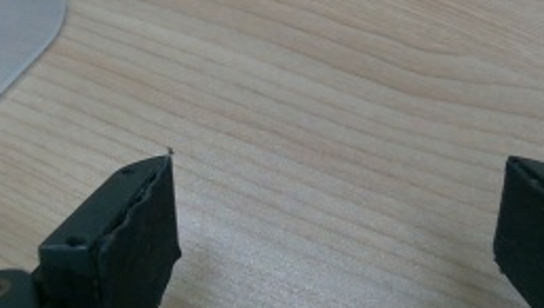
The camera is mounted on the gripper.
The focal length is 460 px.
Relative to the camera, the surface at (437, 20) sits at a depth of 6.0 inches.
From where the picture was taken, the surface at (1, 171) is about 5.0 inches away.
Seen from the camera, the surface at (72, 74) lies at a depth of 5.7 inches.
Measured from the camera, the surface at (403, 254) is 4.4 inches away.
